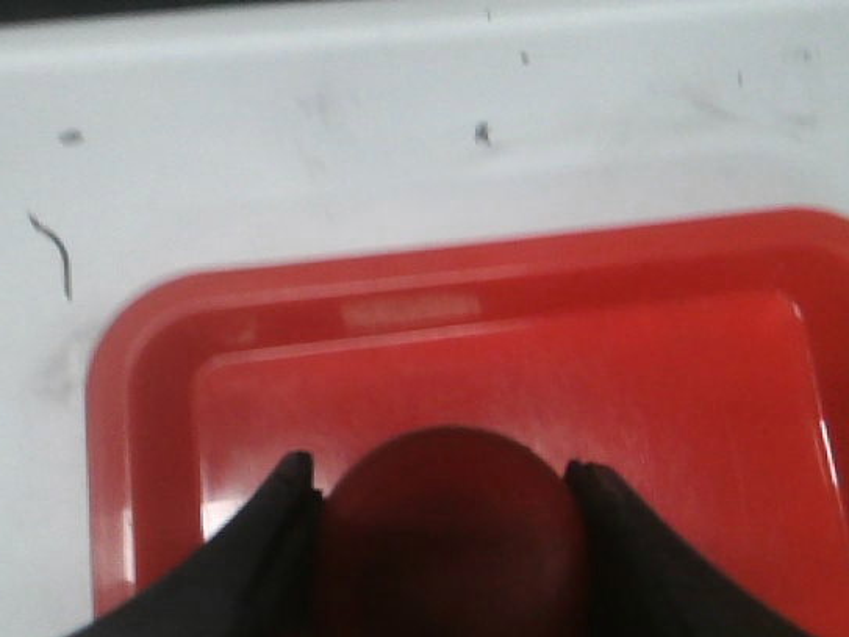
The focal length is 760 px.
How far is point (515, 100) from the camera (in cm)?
28.6
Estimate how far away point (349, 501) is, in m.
0.103
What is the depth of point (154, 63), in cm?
28.1
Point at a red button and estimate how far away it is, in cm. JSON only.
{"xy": [454, 581], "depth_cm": 9.5}
